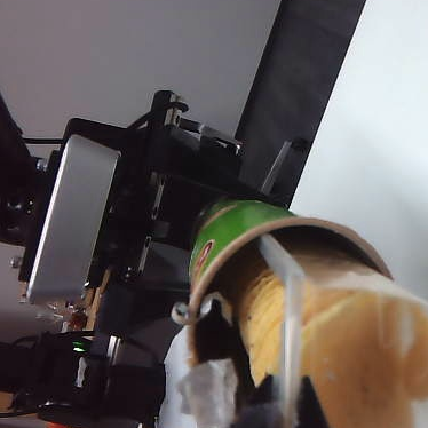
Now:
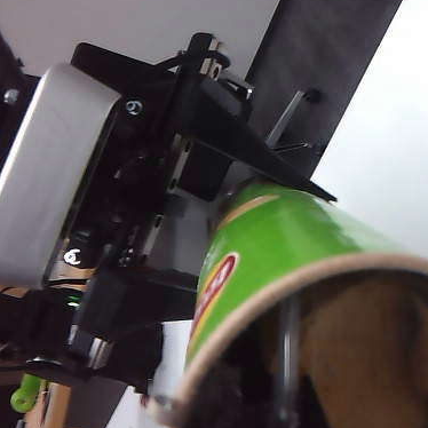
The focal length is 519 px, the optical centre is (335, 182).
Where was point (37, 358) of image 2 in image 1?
[48, 403]
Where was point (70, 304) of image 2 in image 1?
[75, 350]
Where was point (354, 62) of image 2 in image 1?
hidden
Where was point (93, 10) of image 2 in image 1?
[83, 87]
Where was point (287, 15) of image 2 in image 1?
[269, 72]
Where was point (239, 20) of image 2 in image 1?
[224, 81]
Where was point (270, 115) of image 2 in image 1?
[261, 168]
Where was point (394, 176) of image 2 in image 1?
[355, 191]
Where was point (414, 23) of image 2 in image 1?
[362, 59]
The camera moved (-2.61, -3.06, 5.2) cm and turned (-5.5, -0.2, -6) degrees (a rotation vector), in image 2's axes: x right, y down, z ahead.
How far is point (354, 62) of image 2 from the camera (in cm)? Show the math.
Match in image 1: hidden, so can't triangulate
Depth ≈ 207.6 cm
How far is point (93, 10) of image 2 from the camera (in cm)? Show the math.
Match in image 1: (83, 87)
Lens distortion: small
Without the rotation = (83, 87) rotated by (5.5, 0.2, 6) degrees = (93, 8)
Parallax in y = 8 − 10 = -2 px, too small to triangulate
Depth ≈ 277.8 cm
